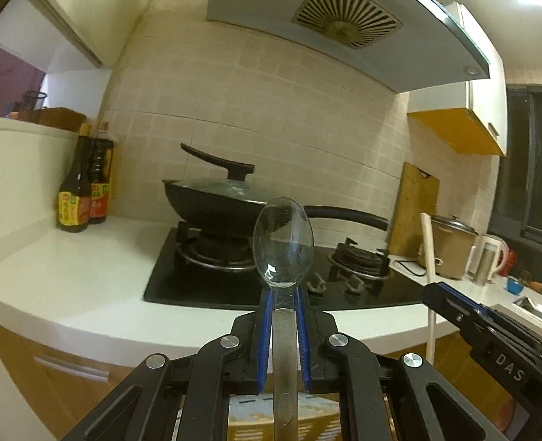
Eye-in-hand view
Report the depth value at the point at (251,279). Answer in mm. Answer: 466 mm
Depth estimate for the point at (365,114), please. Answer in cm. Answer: 90.2 cm
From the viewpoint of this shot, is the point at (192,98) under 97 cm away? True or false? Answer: true
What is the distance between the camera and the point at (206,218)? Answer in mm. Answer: 456 mm
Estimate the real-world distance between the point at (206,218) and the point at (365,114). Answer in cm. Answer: 82.1 cm
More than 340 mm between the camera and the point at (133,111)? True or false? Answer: true
